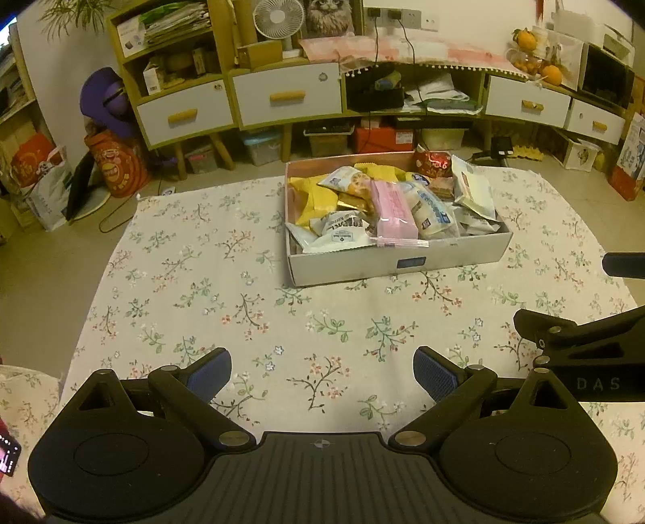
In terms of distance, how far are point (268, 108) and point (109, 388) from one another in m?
1.086

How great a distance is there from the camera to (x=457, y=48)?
0.809 m

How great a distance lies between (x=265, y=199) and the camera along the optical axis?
1.455 ft

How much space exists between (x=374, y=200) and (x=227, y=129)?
3.286 feet

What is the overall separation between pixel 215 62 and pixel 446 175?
0.993 m

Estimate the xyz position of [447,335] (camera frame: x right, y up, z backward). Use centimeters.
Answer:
(12.0, -5.6, -27.3)

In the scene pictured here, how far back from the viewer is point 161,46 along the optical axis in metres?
0.693

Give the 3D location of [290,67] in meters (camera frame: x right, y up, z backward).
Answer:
(-0.110, 0.704, -0.827)

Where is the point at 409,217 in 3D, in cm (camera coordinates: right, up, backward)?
(8.3, 5.9, -28.1)

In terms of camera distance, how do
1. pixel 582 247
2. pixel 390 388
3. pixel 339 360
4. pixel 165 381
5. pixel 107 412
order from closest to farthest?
pixel 107 412 < pixel 165 381 < pixel 390 388 < pixel 339 360 < pixel 582 247

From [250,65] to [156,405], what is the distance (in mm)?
1062

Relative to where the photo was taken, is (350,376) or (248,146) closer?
(350,376)

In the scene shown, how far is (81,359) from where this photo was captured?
284 mm

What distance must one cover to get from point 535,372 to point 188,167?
1368mm

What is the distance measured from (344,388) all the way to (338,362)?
2.6 cm

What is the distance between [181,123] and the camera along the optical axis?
93.4 centimetres

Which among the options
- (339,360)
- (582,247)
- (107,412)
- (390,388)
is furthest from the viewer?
(582,247)

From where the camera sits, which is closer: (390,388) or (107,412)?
(107,412)

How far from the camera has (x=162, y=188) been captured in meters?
1.129

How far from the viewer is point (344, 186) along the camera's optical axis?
1.157 feet

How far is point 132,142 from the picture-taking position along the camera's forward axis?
40.52 inches

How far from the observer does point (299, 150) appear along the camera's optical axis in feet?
3.833
